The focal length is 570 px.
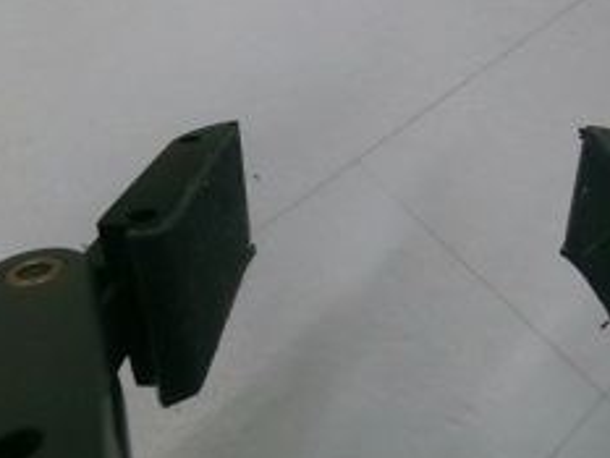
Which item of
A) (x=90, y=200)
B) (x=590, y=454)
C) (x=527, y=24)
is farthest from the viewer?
(x=527, y=24)

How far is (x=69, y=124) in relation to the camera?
0.594ft

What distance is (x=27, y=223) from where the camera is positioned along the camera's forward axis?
6.47 inches

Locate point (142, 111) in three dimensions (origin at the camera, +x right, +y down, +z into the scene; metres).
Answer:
(-0.050, -0.037, 0.182)

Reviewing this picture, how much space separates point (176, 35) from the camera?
198mm

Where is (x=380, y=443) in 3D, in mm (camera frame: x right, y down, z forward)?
(18, 49, 130)

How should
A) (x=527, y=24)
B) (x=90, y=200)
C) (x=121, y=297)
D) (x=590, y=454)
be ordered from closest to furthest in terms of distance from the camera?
(x=121, y=297) < (x=590, y=454) < (x=90, y=200) < (x=527, y=24)

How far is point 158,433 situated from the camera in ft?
0.442

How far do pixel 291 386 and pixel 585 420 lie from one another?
0.070 meters

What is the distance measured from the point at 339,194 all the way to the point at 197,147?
6.8 cm

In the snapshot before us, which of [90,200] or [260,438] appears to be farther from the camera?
[90,200]

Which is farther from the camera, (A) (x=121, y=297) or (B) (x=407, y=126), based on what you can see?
(B) (x=407, y=126)

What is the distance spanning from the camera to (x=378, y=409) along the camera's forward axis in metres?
0.133

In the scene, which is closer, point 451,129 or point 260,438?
point 260,438

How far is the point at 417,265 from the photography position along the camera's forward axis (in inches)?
5.92

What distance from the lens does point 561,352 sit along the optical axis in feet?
0.447

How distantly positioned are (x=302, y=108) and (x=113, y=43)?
0.070 metres

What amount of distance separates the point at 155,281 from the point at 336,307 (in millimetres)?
72

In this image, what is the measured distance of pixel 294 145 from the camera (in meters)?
0.172

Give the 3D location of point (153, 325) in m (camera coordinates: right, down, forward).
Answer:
(-0.021, 0.014, 0.084)

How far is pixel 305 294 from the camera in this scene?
0.149m

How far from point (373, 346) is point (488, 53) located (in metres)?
0.109
